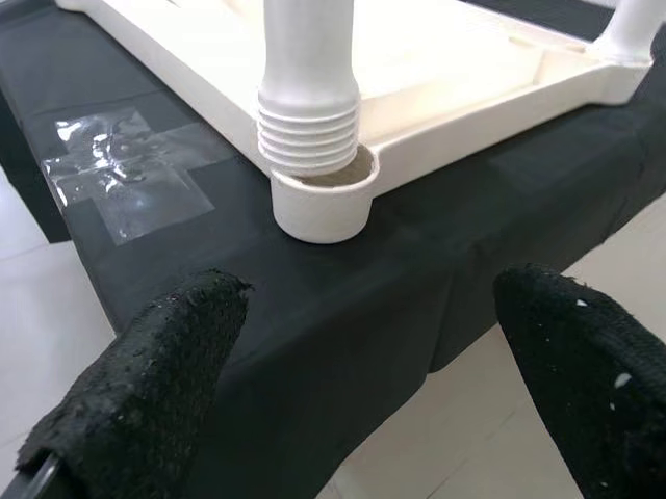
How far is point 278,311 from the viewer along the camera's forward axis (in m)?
0.195

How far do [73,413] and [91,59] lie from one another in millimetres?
440

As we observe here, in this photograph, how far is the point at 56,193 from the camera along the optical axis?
249 mm

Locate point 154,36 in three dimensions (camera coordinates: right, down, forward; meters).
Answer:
(-0.146, -0.172, 0.341)

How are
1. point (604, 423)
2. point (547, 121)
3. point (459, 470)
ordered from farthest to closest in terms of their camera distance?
point (459, 470) → point (547, 121) → point (604, 423)

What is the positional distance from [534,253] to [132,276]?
246 mm

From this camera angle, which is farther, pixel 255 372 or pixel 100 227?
pixel 100 227

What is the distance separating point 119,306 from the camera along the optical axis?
7.67 inches

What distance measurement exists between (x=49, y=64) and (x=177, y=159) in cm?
21.7

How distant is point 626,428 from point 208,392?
6.7 cm

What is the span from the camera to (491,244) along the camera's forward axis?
0.249m

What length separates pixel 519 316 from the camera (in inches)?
3.60

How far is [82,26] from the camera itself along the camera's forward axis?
45.9 centimetres

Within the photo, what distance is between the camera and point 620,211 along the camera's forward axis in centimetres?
36.6

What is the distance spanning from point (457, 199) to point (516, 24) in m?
0.255

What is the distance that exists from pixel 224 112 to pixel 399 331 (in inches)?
6.97

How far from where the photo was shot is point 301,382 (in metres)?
0.193

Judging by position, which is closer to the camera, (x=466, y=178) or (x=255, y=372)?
(x=255, y=372)

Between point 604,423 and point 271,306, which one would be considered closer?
point 604,423

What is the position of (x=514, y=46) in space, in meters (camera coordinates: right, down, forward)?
(0.157, -0.181, 0.375)

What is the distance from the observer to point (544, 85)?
30.8cm

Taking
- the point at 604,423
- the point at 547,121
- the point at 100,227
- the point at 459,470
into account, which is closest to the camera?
the point at 604,423

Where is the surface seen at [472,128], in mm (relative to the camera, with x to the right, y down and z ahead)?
(88, -79, 275)
